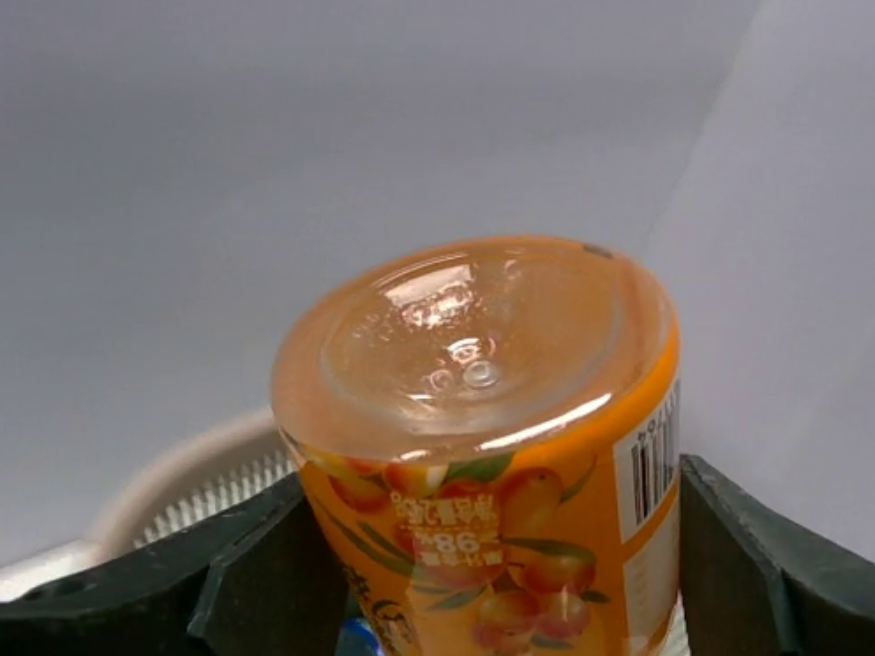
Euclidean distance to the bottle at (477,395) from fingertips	2.0 inches.
